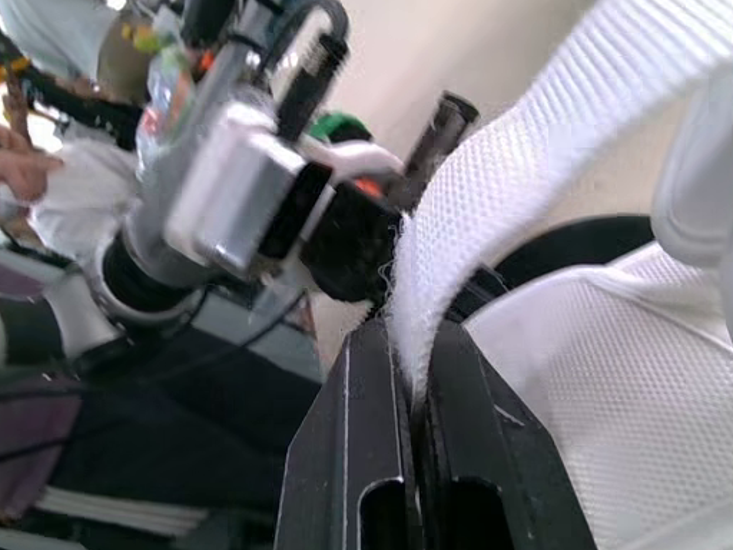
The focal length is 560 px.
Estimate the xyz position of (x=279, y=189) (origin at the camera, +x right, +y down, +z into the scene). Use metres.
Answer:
(-0.024, -0.023, 0.151)

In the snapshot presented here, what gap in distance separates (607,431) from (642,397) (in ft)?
0.040

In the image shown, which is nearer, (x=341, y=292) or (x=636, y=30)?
(x=636, y=30)

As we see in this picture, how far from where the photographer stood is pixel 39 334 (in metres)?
0.323

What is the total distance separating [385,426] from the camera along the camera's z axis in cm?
6.5

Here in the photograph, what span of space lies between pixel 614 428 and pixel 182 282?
23.2cm

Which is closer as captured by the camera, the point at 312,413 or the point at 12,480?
the point at 312,413

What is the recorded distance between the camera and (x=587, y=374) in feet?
0.491

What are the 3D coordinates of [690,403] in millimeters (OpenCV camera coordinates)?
(73, 29, 122)

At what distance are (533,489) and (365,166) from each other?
0.526 ft

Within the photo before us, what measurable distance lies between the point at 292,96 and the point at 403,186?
1.94 inches

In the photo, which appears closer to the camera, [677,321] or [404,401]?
[404,401]

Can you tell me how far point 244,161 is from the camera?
150 mm

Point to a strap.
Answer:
[553,156]

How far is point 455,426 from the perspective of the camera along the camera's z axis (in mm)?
65

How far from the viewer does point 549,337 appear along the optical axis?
168mm

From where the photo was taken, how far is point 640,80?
0.209 ft

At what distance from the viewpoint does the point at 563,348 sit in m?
0.161
